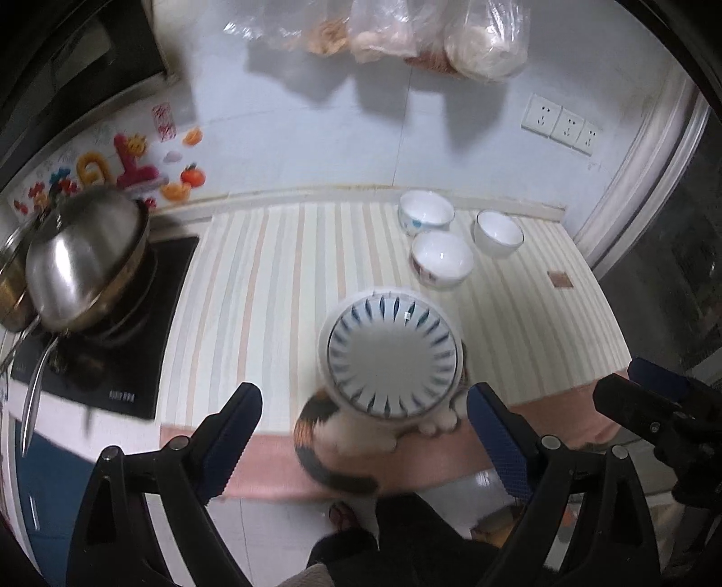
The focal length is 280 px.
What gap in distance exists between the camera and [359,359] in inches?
15.27

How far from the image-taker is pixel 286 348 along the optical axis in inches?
16.16

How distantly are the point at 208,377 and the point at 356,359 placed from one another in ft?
0.757

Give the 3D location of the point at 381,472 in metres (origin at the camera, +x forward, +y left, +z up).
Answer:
(0.323, -0.025, -0.221)

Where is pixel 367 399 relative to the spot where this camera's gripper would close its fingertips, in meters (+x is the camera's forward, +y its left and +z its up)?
(0.218, -0.007, -0.085)

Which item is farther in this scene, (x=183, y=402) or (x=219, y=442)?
(x=183, y=402)

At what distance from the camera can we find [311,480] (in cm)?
31.0

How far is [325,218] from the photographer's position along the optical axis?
572mm

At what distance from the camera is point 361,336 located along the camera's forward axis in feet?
1.333

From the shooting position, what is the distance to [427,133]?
0.469 metres

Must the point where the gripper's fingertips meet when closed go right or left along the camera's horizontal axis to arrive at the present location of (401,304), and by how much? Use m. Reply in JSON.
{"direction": "right", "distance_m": 0.060}

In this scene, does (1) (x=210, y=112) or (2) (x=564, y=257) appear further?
(2) (x=564, y=257)

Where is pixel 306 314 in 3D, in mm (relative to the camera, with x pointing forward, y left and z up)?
(444, 92, -11)

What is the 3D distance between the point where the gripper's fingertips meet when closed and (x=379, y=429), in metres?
0.263

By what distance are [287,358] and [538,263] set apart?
0.585m

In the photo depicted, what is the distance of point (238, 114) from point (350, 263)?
36.6 centimetres

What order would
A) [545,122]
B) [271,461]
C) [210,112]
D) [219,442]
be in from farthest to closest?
[545,122]
[210,112]
[271,461]
[219,442]

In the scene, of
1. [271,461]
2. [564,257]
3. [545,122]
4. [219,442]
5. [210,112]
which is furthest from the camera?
[564,257]

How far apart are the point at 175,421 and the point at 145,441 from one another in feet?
0.234

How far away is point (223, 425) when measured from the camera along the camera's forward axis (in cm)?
7.7

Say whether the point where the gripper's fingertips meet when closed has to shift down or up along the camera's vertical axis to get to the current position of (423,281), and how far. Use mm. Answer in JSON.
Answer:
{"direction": "up", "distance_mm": 81}

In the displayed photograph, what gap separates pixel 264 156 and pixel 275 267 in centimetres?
23.2

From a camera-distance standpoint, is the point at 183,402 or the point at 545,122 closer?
the point at 183,402

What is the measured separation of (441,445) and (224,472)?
0.349 metres

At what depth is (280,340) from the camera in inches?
16.37

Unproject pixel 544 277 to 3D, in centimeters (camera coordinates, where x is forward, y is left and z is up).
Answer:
(54.1, -42.1, 6.9)

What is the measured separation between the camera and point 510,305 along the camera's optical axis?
48.9 cm
